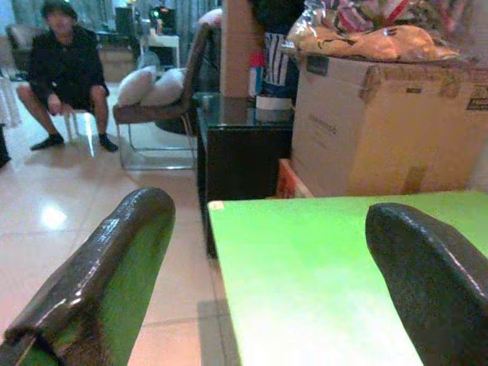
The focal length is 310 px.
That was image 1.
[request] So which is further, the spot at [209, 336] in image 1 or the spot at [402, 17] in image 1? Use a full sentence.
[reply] Of the spot at [209, 336] in image 1 and the spot at [402, 17] in image 1, the more remote from the camera is the spot at [209, 336] in image 1.
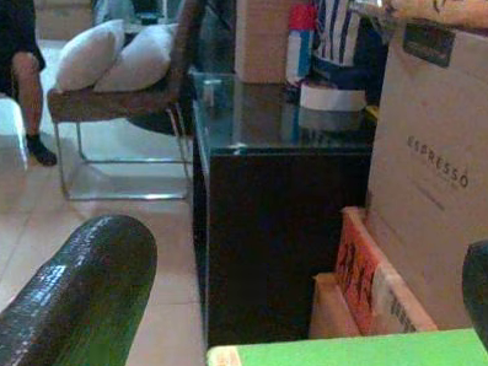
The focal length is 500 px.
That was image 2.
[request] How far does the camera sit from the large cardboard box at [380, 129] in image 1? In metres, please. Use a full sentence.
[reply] The scene depth at the large cardboard box at [380, 129] in image 1 is 0.598 metres.
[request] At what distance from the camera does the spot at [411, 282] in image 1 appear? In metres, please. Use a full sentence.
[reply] The distance from the camera to the spot at [411, 282] in image 1 is 0.078 metres.
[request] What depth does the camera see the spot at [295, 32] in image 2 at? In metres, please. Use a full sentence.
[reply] The spot at [295, 32] in image 2 lies at roughly 1.084 metres from the camera.
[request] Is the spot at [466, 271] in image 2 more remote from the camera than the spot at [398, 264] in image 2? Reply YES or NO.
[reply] NO.
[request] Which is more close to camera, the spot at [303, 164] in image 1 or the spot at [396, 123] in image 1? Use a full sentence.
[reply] Measured from the camera, the closer of the spot at [303, 164] in image 1 and the spot at [396, 123] in image 1 is the spot at [396, 123] in image 1.
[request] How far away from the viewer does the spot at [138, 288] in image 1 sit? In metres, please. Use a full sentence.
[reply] Along the camera's viewing axis, the spot at [138, 288] in image 1 is 0.076 metres out.
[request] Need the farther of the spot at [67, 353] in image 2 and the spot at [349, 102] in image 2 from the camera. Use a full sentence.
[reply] From the camera's viewpoint, the farther of the spot at [67, 353] in image 2 and the spot at [349, 102] in image 2 is the spot at [349, 102] in image 2.
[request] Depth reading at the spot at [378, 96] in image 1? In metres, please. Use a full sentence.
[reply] The depth of the spot at [378, 96] in image 1 is 0.564 metres.
